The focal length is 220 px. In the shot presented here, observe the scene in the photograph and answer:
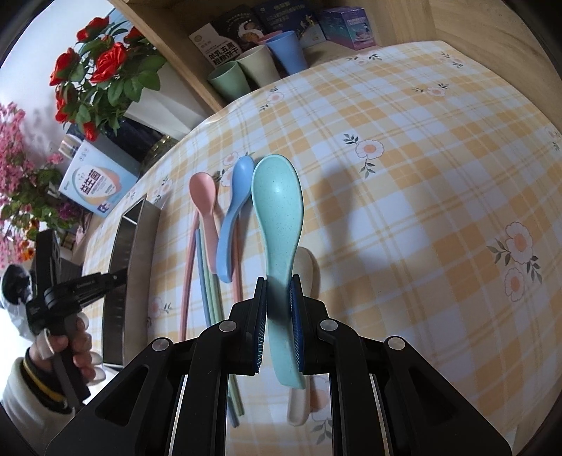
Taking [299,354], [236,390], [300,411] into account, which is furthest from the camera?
[236,390]

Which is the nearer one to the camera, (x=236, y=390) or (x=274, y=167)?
(x=274, y=167)

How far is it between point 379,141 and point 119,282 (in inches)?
14.37

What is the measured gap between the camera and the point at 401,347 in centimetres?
6.0

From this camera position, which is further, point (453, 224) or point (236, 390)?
point (236, 390)

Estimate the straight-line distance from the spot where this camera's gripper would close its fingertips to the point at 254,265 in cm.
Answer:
7.9

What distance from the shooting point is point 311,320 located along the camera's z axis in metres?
0.083

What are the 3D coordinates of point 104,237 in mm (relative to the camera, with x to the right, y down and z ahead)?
(-487, 12, 471)

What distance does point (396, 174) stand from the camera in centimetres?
17.4

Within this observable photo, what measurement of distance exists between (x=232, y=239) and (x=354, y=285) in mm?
129

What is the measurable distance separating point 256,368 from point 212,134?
392 mm

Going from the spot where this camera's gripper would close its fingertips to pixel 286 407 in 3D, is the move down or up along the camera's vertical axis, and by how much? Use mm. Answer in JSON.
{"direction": "down", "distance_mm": 103}

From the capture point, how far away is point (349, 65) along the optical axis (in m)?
0.296

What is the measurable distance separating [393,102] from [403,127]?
0.057 m

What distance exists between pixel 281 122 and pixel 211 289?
9.62 inches

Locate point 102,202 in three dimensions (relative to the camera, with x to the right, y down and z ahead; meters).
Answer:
(-0.613, -0.109, 0.575)

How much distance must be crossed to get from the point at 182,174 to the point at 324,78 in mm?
310

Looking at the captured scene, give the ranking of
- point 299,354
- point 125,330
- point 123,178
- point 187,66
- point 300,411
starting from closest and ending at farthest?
point 299,354 → point 300,411 → point 125,330 → point 187,66 → point 123,178

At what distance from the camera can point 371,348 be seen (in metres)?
0.068

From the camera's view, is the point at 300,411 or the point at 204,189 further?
the point at 204,189

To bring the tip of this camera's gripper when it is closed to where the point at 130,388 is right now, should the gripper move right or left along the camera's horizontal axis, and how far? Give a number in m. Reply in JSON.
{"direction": "left", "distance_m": 0.048}

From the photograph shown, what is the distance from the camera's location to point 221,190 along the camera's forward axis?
27.8cm

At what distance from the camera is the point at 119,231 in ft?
1.067

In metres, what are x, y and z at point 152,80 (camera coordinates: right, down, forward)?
(-0.199, -0.244, 0.239)

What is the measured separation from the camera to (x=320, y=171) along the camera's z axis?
8.50 inches

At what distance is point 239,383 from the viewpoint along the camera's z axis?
158mm

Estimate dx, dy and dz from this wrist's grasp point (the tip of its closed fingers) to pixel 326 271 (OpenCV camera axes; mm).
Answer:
(39, -6, 40)
